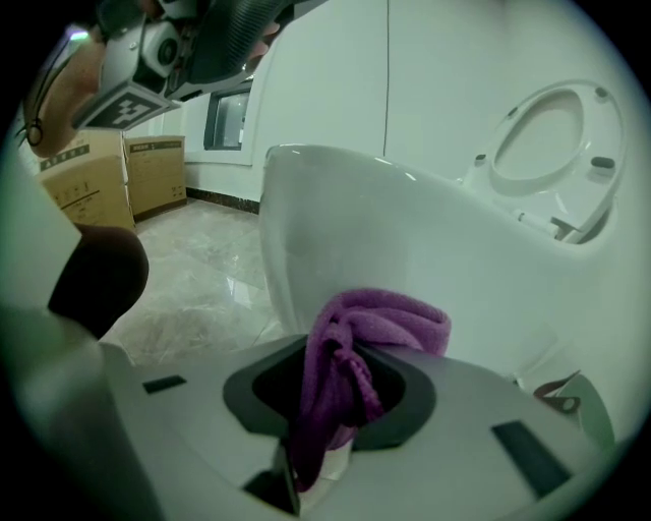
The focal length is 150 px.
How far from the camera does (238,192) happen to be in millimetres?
985

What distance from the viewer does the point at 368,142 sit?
2.291 ft

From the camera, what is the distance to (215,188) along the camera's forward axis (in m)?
0.999

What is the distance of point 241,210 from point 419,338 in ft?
4.178

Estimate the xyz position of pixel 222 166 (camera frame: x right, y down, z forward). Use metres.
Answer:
(-0.811, -0.700, 0.911)

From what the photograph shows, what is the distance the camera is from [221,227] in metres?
0.768

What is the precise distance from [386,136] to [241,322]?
1020 mm

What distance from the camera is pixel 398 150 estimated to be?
2.215 ft

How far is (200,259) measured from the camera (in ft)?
1.702

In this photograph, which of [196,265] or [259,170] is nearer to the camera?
[196,265]

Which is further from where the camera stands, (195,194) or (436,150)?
(195,194)

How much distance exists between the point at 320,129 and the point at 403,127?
449 mm

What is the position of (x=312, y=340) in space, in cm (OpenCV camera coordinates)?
(-1.0, 4.7, 8.3)

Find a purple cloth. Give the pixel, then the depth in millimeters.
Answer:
(350, 346), 85 millimeters

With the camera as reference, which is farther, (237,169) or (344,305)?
(237,169)

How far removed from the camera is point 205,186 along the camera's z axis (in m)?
1.006

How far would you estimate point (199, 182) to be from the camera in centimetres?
99.9
